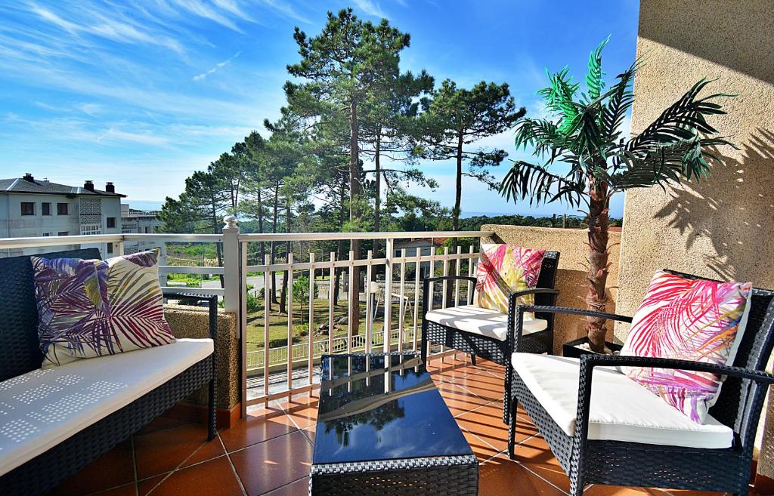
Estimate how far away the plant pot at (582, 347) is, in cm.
243.4
